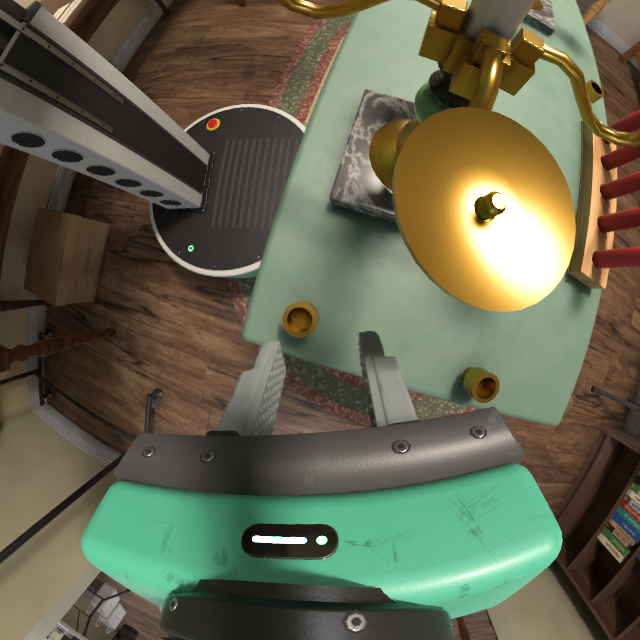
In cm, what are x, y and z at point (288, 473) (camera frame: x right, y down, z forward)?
(-0.7, 3.6, 6.3)

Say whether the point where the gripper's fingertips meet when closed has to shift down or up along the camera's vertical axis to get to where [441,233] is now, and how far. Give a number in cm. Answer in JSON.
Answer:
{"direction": "up", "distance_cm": 3.9}

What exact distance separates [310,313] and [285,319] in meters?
0.029

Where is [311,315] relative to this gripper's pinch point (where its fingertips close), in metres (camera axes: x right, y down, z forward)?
(-0.008, -0.022, 0.096)

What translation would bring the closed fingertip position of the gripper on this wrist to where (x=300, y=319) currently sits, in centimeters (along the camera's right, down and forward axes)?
(-1.8, -1.8, 9.7)

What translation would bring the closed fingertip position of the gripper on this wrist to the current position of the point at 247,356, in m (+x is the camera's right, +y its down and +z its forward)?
(-0.280, 0.123, 0.952)

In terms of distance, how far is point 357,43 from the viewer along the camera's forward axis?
0.784 ft

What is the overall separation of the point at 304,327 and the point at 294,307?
0.097 feet

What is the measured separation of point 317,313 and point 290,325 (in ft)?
0.081

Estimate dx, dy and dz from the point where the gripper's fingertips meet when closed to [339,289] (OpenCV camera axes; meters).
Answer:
(0.017, -0.046, 0.108)

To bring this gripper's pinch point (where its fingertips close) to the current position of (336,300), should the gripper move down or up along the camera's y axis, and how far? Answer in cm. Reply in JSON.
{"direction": "up", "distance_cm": 3.6}

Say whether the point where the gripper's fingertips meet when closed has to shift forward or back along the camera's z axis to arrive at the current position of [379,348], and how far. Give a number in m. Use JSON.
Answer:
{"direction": "back", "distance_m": 0.025}

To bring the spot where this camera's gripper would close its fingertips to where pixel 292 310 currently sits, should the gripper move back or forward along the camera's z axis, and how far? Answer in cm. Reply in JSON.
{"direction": "forward", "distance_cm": 8.8}

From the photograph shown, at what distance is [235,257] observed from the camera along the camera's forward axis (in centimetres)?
80.6

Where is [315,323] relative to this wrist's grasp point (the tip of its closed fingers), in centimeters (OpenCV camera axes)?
(-0.4, -1.5, 7.4)

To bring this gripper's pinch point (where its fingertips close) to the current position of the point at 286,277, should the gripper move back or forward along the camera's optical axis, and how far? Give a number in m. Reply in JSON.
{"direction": "forward", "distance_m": 0.110}

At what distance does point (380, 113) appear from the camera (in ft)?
0.755

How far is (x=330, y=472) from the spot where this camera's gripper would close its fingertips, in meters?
0.103

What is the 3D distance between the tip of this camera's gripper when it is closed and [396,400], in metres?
0.069

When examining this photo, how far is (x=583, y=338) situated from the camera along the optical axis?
257 millimetres
